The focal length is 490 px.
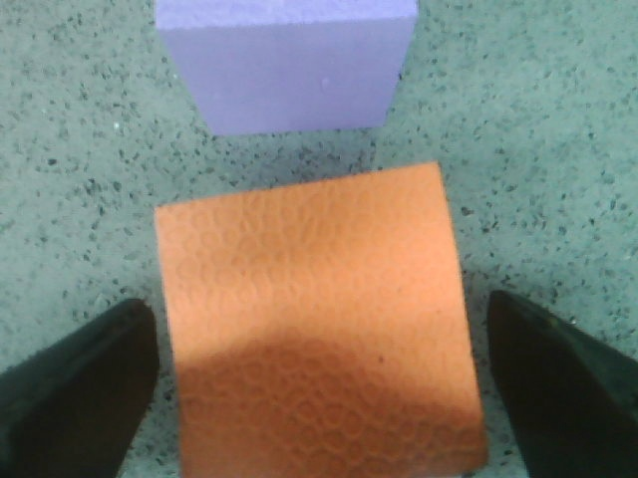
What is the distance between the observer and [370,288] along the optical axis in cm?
9.5

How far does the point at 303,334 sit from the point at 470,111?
112 millimetres

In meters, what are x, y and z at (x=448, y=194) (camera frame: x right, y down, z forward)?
(0.043, -0.007, 0.163)

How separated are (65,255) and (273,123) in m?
0.080

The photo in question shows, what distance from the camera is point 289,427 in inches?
3.52

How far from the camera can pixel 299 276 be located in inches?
3.78

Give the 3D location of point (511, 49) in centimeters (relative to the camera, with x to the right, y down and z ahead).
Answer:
(6.9, -6.0, 17.6)

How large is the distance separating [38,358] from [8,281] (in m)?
0.098

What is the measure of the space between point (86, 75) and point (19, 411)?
0.463 feet

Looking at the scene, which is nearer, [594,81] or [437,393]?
[437,393]

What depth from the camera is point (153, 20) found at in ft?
0.592

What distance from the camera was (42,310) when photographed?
0.155 m

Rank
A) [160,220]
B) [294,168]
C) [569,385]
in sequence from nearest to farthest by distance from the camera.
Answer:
[569,385]
[160,220]
[294,168]

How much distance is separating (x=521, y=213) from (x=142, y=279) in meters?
0.125

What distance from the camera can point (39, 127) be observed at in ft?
0.558

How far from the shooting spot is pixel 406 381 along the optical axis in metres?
0.091

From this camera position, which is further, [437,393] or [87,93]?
[87,93]

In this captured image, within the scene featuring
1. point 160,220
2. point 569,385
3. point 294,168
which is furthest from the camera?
point 294,168

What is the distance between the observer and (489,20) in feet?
0.588

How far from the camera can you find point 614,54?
17.5 centimetres

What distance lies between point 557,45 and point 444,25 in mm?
41

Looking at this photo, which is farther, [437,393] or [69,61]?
[69,61]

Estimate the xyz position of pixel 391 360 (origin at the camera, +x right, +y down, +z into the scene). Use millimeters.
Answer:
(13, 27, 92)
